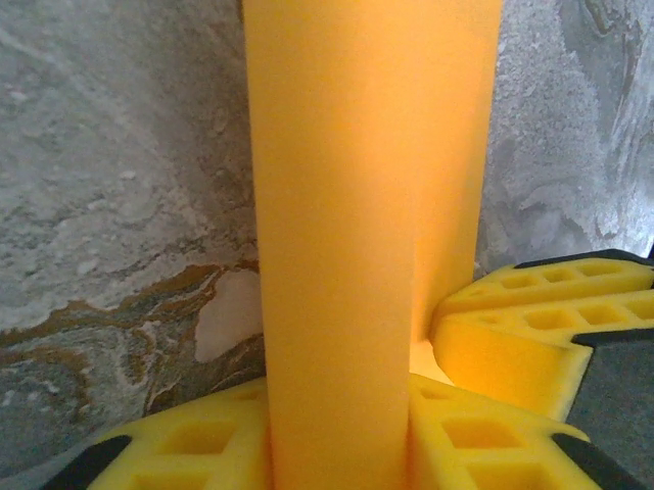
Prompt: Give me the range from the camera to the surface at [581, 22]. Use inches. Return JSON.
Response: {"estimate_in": 5.5}

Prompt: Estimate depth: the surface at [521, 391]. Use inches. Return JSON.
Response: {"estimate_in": 3.7}

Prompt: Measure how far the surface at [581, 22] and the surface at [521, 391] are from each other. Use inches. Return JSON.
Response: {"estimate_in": 5.1}

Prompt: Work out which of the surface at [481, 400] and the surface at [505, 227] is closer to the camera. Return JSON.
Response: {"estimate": "surface at [481, 400]"}

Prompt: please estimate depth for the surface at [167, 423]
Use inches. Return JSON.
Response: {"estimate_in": 2.7}

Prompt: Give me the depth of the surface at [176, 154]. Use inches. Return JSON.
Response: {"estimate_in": 2.6}

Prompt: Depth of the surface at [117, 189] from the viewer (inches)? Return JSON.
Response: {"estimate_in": 2.4}

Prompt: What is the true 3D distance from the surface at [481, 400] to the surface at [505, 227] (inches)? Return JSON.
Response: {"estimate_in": 3.2}

